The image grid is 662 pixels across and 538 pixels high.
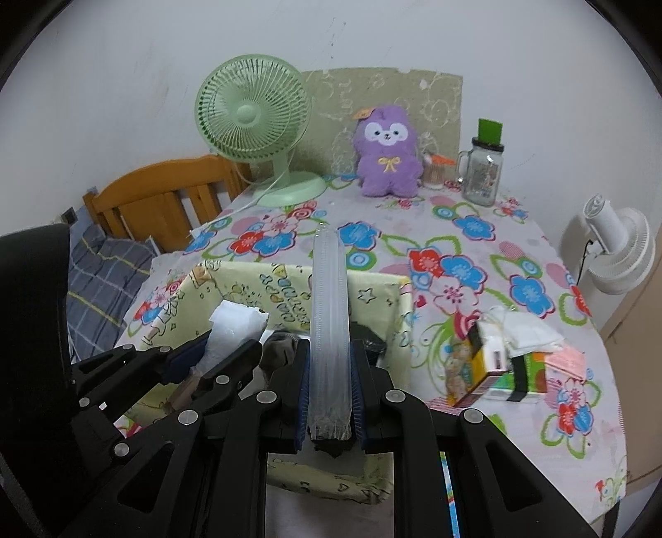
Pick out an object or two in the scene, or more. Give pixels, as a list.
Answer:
- clear bag (329, 314)

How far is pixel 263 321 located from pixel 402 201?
1.365 ft

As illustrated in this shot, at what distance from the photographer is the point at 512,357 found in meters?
0.192

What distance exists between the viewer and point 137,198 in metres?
0.725

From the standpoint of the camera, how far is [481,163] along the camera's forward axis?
40.5 centimetres

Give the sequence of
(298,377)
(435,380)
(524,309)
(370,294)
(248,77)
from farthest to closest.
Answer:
(248,77)
(524,309)
(435,380)
(370,294)
(298,377)

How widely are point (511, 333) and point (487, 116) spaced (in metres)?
0.550

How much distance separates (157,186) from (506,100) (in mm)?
1064

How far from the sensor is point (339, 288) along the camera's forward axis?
0.409 ft

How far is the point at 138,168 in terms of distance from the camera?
25.80 inches

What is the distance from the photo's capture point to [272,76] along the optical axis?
0.307 m

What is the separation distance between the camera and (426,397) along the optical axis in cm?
20.7

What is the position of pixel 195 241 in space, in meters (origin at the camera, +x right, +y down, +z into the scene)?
(-0.266, -0.083, 0.452)

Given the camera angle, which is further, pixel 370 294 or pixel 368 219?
pixel 368 219

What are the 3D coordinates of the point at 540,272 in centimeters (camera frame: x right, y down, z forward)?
(33.5, -1.8, 30.1)

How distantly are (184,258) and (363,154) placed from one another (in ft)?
1.348

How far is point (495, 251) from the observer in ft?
1.137

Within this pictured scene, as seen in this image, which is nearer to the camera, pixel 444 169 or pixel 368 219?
pixel 368 219
